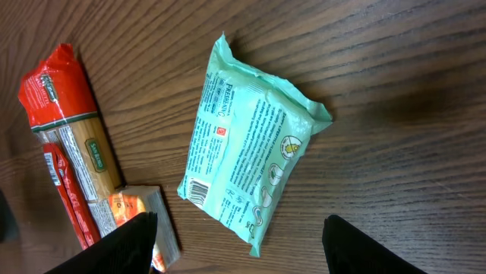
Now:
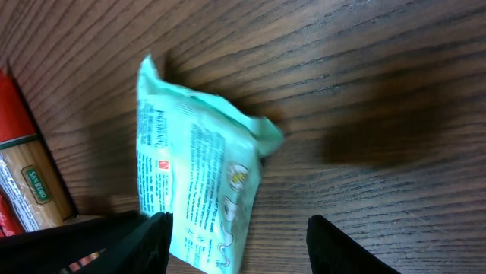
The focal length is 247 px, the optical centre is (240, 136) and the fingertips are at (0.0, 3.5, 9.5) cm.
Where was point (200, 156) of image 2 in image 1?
[257, 127]
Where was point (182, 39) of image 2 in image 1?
[238, 28]
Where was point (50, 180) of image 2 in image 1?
[105, 153]
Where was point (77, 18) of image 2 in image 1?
[145, 10]
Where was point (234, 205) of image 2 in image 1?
[281, 171]
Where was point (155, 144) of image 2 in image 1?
[218, 112]
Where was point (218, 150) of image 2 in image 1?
[276, 123]
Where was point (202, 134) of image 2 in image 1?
[265, 108]
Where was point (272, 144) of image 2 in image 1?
[324, 124]
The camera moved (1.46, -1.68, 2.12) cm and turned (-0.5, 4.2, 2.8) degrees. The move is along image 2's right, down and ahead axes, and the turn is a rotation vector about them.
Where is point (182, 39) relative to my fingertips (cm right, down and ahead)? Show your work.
Match in image 1: (238, 28)
Lens distortion: small
Corrected for the turn = (238, 28) rotated by (0.5, -4.2, -2.8) degrees = (214, 26)
Parallax in x = 214 - 182 = 32 px
Pixels from centre = 214 - 240 = -26 px
Depth = (focal length * move right - pixels from centre * move ahead) / parallax = (247 * 1.46 - (-26) * 2.12) / 32 = (360.62 - (-55.12)) / 32 = 415.74 / 32 = 13.0 cm
Right of the camera = (x - centre x) * depth / focal length = (182 - 240) * 13.0 / 247 = -3.1 cm
Down from the camera = (y - centre y) * depth / focal length = (39 - 136) * 13.0 / 247 = -5.1 cm
From the fingertips = (right, down, depth) - fingertips = (-3.1, -5.1, 13.0) - (0.0, 3.5, 9.5) = (-3.1, -8.6, 3.5) cm
Would closing now pinch that exact spot? no
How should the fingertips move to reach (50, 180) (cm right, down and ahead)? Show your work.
Match in image 1: (105, 153)
Lens distortion: small
Corrected for the turn = (105, 153) rotated by (0.5, -4.2, -2.8) degrees = (82, 159)
Parallax in x = 82 - 50 = 32 px
Pixels from centre = 82 - 240 = -158 px
Depth = (focal length * move right - pixels from centre * move ahead) / parallax = (247 * 1.46 - (-158) * 2.12) / 32 = (360.62 - (-334.96)) / 32 = 695.58 / 32 = 21.7 cm
Right of the camera: about -16.9 cm
Down from the camera: about 4.0 cm
From the fingertips = (right, down, depth) - fingertips = (-16.9, 4.0, 21.7) - (0.0, 3.5, 9.5) = (-16.9, 0.5, 12.2) cm
Would closing now pinch that exact spot? no
